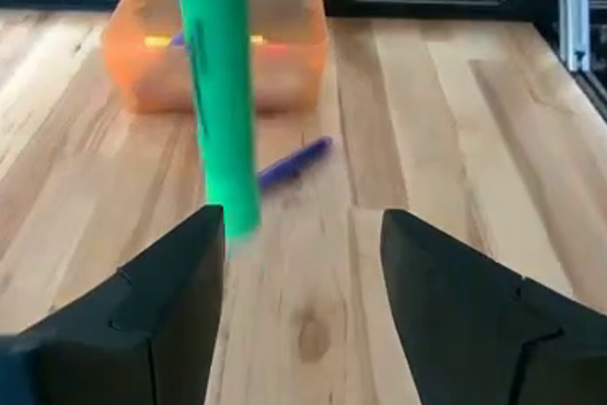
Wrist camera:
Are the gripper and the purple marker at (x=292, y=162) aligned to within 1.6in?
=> no
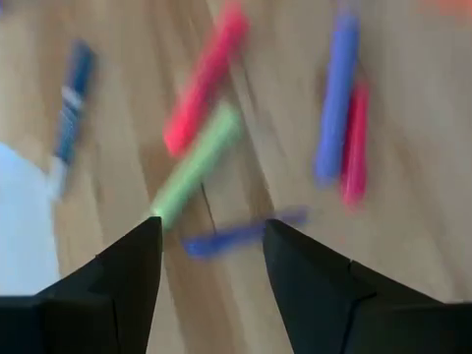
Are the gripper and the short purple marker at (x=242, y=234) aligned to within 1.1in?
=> no
